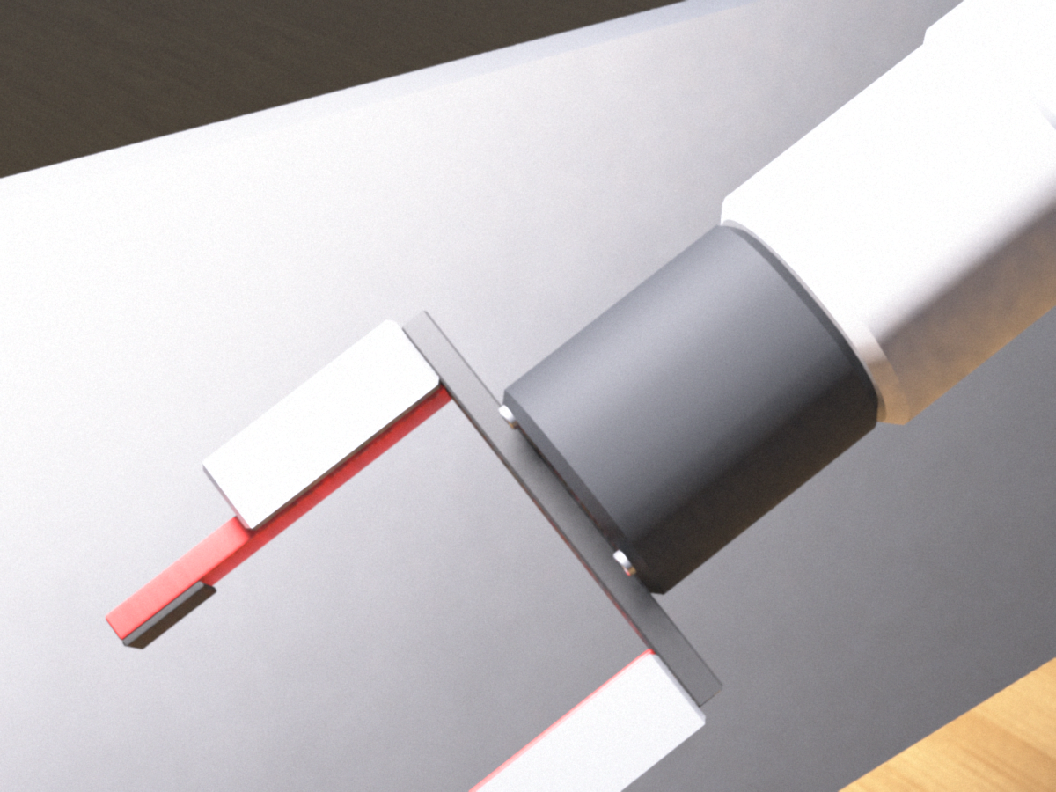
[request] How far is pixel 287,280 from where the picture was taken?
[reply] 26.5 inches
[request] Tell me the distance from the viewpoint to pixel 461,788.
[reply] 33.1 inches
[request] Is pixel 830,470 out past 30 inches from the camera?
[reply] yes
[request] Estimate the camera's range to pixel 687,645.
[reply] 13.3 inches
